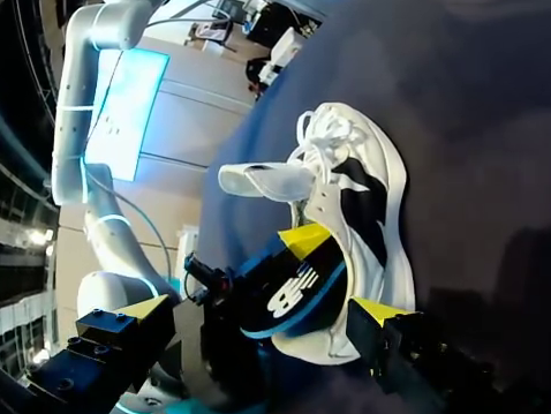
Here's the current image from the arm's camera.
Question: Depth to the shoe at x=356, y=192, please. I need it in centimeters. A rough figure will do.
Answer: 19cm

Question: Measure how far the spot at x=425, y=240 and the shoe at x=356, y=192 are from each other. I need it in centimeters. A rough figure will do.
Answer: 9cm

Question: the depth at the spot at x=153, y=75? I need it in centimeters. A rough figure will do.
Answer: 151cm

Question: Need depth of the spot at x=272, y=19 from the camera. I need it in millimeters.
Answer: 1998mm

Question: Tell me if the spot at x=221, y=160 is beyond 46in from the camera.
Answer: No

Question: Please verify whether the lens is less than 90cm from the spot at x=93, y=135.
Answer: No

